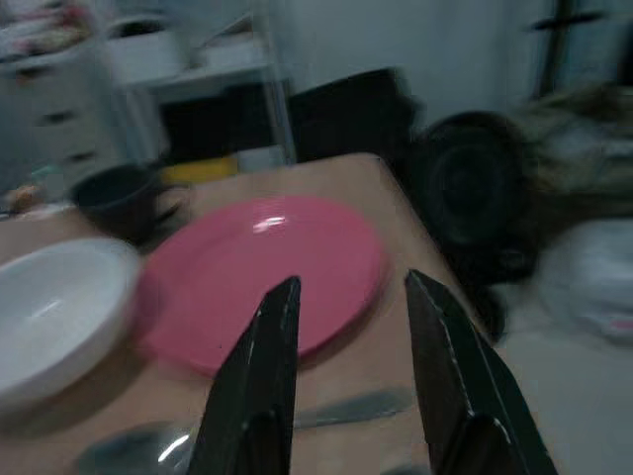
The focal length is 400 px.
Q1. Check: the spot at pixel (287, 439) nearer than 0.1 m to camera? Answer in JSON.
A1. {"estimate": true}

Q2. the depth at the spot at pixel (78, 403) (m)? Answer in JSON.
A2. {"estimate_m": 0.276}

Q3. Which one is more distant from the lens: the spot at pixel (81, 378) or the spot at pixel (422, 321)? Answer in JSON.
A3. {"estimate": "spot at pixel (81, 378)"}

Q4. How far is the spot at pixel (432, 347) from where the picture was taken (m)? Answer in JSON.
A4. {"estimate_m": 0.081}

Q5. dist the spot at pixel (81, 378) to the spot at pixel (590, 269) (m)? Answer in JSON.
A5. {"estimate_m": 1.074}

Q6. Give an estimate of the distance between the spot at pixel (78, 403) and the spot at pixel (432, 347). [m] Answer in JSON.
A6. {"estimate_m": 0.286}

